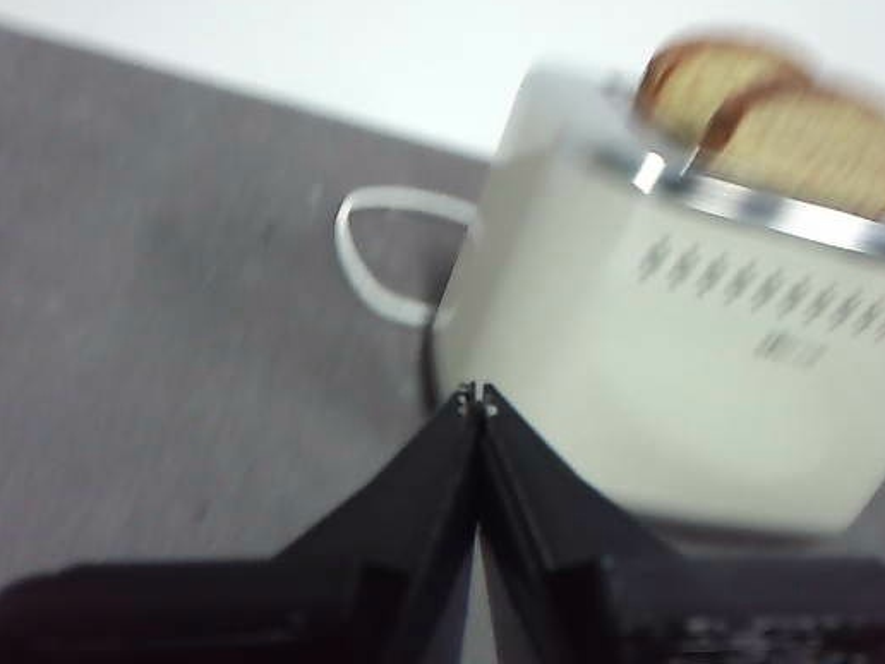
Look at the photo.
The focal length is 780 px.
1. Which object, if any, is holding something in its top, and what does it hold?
The toaster has slices of bread in its top.
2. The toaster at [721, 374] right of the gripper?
yes
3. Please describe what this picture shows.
A blurred, tilted view shows a black gripper in front of a cream-coloured toaster containing bread, with a white loop at its side, on a grey surface.
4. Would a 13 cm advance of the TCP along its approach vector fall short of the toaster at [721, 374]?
yes
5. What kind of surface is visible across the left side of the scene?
A plain grey surface
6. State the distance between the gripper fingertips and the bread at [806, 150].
25.2 cm
